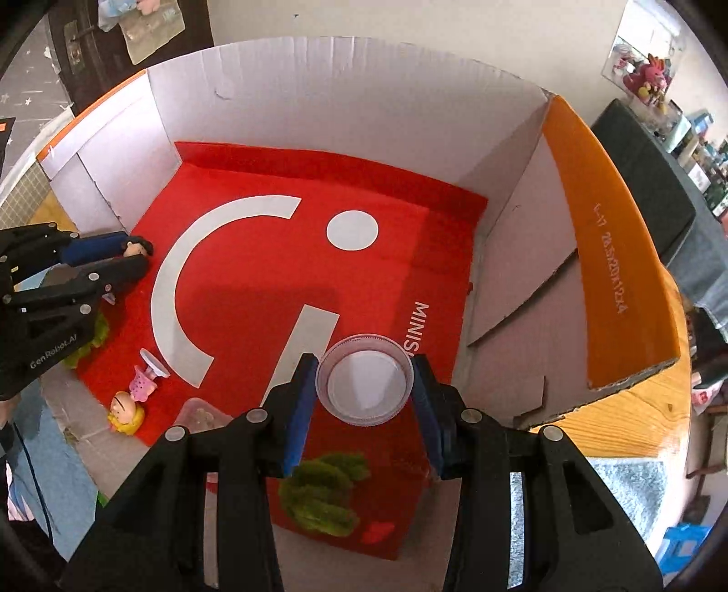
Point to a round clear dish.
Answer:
(364, 385)

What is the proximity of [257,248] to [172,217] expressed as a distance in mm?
88

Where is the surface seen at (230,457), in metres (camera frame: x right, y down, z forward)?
(-0.036, 0.045, 0.060)

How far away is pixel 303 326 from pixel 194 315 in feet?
0.219

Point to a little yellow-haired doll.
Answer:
(125, 412)

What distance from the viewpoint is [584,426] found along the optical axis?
0.123 metres

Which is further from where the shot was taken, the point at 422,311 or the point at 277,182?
the point at 277,182

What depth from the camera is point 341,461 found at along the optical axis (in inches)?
3.79

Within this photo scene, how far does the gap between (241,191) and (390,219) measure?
11.1cm

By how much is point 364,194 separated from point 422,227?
0.153ft

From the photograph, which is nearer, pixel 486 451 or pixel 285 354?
pixel 486 451

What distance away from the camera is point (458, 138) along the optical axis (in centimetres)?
14.0

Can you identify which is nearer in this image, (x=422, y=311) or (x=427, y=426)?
(x=427, y=426)

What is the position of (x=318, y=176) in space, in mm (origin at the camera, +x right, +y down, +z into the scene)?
(-31, -83, 188)

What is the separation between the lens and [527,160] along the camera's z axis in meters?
0.122

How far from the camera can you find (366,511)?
0.102 meters

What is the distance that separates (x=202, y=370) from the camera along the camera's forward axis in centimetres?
12.8

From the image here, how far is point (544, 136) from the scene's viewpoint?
10.1 cm

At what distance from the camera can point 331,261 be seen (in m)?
0.161
